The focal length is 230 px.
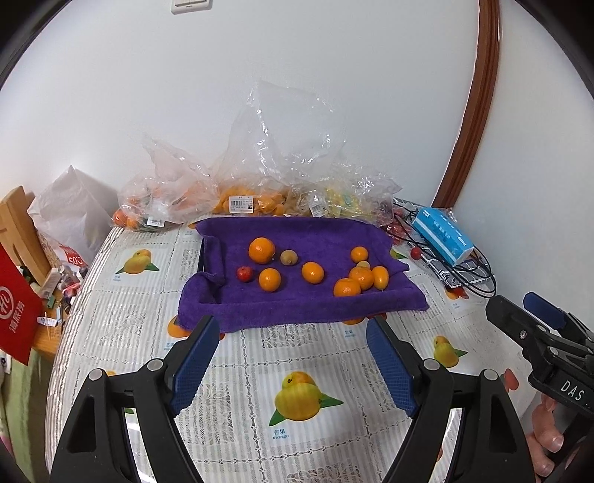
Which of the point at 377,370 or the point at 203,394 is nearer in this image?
the point at 203,394

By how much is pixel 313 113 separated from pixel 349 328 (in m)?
0.381

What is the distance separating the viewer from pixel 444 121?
0.478 metres

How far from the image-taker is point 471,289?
386 millimetres

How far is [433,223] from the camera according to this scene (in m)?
0.461

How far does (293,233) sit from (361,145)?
313 millimetres

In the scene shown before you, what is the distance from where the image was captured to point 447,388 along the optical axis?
5.5 centimetres

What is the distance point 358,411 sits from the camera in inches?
8.37

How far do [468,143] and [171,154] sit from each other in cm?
79.1

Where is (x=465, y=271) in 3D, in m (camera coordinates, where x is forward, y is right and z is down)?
(0.436, 0.417, 0.032)

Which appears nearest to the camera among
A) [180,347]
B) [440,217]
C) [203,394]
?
[180,347]

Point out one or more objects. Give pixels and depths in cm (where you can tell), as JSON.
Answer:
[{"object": "red bag", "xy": [15, 308]}, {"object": "brownish fruit", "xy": [289, 257], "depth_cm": 37.1}, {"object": "small red fruit", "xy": [244, 273], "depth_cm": 33.2}, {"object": "purple towel", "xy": [297, 301], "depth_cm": 28.8}, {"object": "fruit-print tablecloth", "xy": [297, 401], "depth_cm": 21.9}, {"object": "blue tissue box", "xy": [444, 236], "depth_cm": 44.0}]

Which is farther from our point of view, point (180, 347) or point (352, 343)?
point (352, 343)

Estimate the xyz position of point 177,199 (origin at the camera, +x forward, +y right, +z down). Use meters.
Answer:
(0.367, -0.209, -0.105)

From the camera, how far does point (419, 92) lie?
0.420m

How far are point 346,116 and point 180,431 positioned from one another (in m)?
0.657

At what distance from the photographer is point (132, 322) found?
25.6cm

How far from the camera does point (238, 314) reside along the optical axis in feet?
0.885
